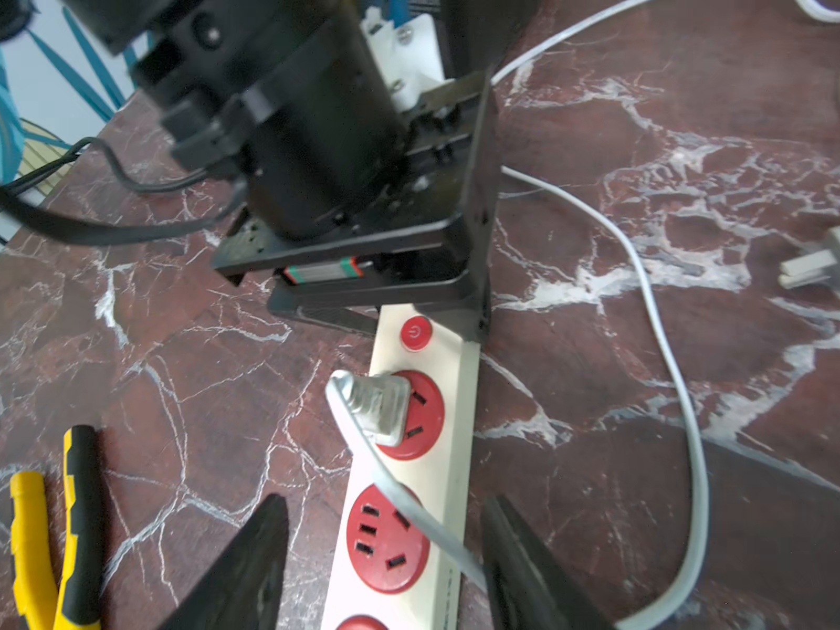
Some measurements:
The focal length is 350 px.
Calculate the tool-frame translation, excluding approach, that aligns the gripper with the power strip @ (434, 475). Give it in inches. 0.8 in right; 1.3 in down
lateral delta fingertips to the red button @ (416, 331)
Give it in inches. 0.6 in right
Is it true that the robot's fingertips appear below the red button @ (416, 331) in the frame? yes
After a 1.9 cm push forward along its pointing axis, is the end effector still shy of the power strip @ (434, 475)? yes
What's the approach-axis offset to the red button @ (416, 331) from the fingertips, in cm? approx. 8.6 cm
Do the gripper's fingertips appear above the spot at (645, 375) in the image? no
